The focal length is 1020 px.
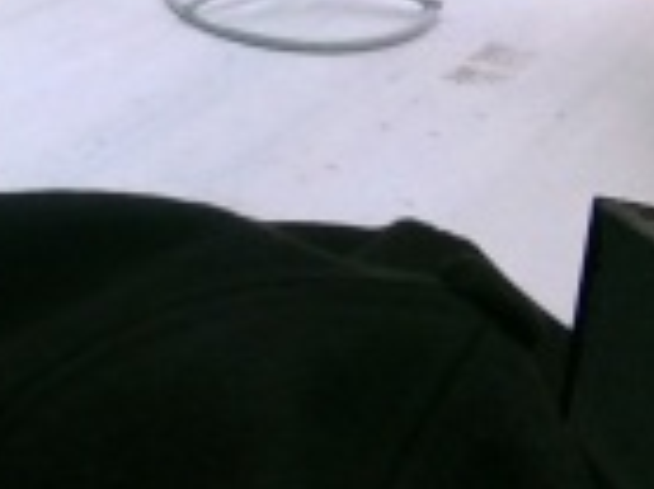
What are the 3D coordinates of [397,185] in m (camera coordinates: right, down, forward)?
(0.024, -0.022, 0.388)

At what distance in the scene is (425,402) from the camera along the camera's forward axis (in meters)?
0.163

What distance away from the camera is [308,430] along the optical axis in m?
0.155

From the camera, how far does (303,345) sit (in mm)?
164

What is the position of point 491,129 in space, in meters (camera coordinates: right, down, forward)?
(0.063, -0.047, 0.433)

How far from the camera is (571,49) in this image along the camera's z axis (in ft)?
1.667

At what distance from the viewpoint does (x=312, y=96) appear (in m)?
0.439

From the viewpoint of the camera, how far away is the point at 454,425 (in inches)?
6.39

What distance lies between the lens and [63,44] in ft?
1.504

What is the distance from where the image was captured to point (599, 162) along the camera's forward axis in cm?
42.0

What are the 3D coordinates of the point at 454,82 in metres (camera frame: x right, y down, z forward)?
(0.052, -0.071, 0.464)

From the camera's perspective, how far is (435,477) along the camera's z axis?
15.7 cm

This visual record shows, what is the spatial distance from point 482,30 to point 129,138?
20.3 cm
